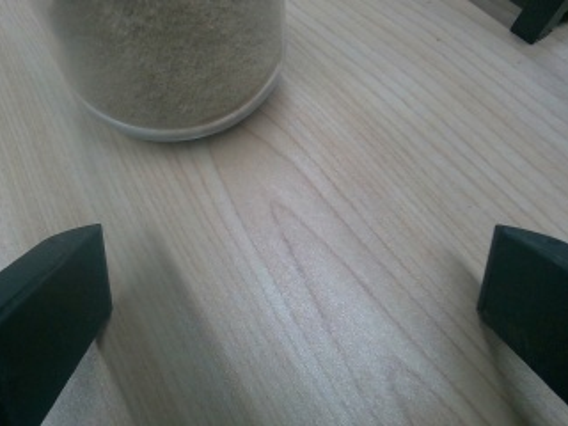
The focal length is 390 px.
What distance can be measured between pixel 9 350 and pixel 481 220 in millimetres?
140

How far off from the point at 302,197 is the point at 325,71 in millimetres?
66

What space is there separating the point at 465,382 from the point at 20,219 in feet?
0.50

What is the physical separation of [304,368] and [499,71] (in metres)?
0.15

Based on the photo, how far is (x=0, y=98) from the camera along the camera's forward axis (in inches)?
6.11

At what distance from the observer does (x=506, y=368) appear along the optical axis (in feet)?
0.31

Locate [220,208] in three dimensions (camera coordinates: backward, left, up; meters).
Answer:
(-0.136, 0.023, 0.002)

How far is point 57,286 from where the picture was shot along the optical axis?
6.7 cm

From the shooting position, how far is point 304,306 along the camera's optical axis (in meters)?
0.12

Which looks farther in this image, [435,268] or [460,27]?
[460,27]

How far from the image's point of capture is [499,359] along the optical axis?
0.312 ft

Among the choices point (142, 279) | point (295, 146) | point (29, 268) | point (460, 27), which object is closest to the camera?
point (29, 268)

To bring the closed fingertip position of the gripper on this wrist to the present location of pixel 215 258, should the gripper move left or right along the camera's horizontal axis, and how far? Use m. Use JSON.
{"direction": "left", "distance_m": 0.024}

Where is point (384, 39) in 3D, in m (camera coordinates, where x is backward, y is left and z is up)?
(-0.183, -0.047, 0.081)

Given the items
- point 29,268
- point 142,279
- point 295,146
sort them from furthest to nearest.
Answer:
point 295,146, point 142,279, point 29,268

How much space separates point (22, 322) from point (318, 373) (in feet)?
0.27

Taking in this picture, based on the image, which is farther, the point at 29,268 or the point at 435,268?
the point at 435,268

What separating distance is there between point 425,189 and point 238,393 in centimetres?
9.5

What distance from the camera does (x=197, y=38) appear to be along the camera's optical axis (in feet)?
0.37

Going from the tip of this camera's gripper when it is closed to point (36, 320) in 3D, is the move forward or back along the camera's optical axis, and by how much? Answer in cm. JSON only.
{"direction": "back", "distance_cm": 5.1}

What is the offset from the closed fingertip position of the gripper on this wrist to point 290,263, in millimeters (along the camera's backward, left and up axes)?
(-16, -1, -10)

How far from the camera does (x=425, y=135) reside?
0.16 m

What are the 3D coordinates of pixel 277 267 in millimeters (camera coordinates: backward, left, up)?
(-127, 2, -18)

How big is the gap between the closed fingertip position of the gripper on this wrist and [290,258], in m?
0.02

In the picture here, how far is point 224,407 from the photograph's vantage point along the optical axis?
10.7cm

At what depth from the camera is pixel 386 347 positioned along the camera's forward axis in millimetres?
118

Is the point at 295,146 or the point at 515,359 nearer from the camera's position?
the point at 515,359
